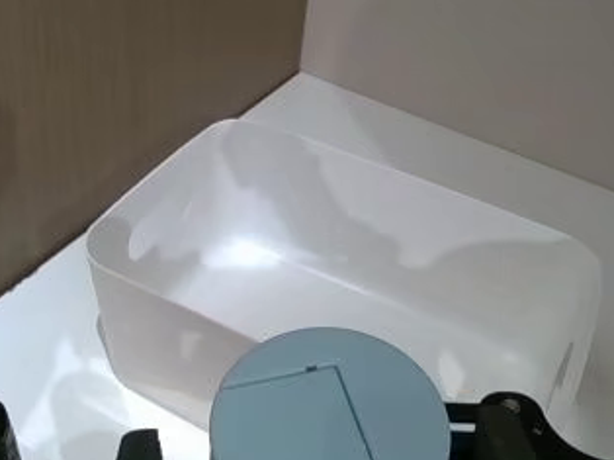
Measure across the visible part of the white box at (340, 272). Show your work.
Physical size ≈ 32.4 cm
Endpoints: (92, 274), (599, 271)
Size in the image = √((599 - 92)² + (274 - 271)²) = 507 px
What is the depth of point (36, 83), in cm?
53.0
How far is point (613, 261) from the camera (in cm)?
68.3
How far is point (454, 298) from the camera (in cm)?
58.7
